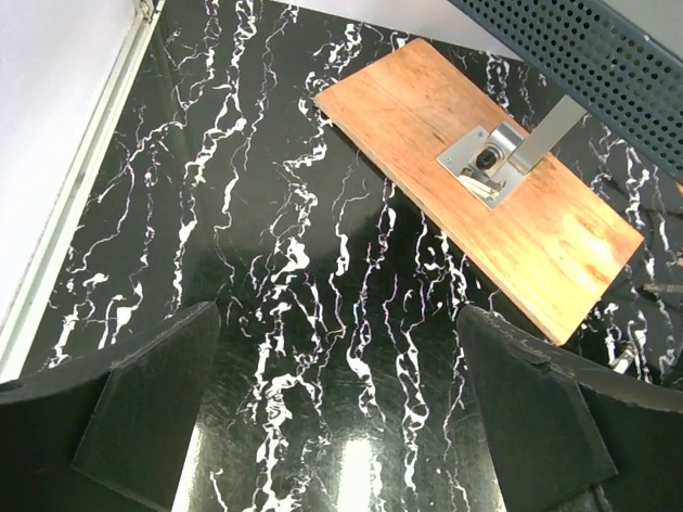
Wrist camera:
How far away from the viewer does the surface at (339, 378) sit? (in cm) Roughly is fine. 44 cm
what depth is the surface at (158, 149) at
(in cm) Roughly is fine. 51 cm
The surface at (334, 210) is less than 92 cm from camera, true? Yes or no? yes
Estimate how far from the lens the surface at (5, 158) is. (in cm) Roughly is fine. 39 cm
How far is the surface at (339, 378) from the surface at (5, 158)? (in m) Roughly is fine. 0.38 m
